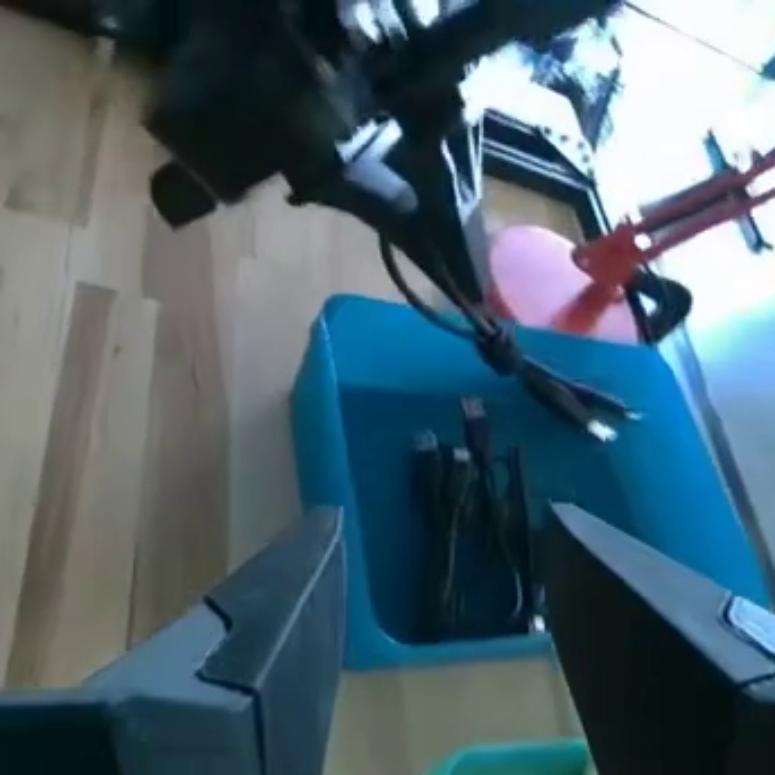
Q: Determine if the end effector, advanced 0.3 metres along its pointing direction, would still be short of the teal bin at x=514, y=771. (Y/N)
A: N
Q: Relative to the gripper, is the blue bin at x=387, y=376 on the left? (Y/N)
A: Y
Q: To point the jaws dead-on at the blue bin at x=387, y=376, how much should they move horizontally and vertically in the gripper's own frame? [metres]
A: 0.010 metres left and 0.084 metres down
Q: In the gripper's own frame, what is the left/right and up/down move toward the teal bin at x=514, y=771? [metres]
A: 0.043 metres right and 0.196 metres down
